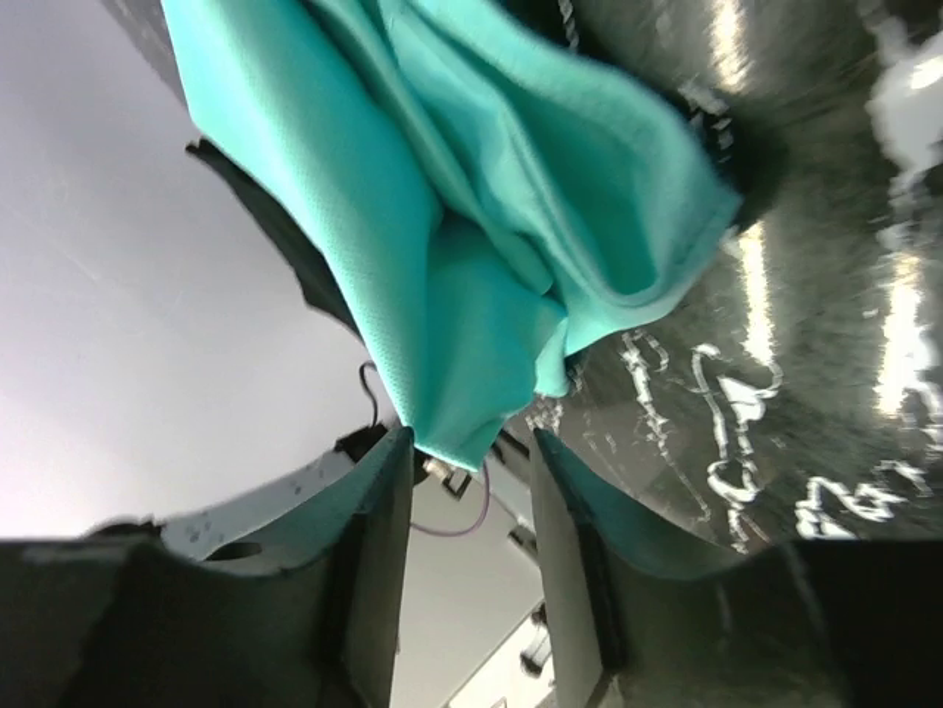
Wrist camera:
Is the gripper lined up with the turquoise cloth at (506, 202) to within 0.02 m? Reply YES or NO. NO
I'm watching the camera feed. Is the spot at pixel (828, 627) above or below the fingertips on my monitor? below
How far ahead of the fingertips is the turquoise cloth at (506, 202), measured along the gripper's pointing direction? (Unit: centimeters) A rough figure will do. ~5 cm
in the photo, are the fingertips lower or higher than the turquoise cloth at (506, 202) lower
